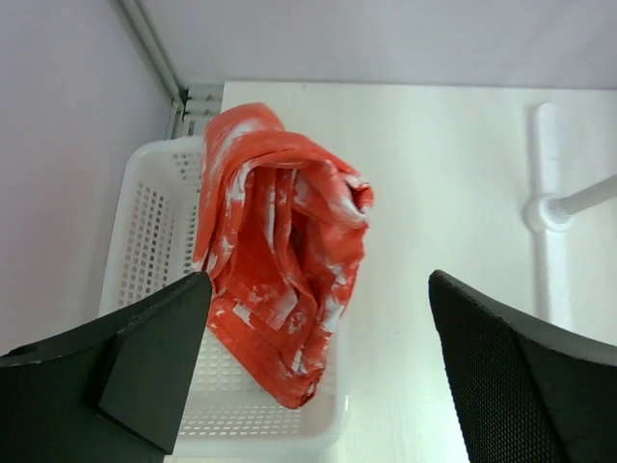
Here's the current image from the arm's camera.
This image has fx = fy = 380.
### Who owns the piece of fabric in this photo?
The photo can't tell me that.

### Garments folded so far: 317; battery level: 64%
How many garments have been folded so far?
So far, 317 garments have been folded.

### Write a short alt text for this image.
Red and white cloth over a white basket, seen between black gripper jaws

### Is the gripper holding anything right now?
No, the gripper's jaws are open and there is nothing between them.

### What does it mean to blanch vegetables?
Boil them briefly, then cool them in ice water

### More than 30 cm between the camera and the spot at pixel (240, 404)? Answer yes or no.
yes

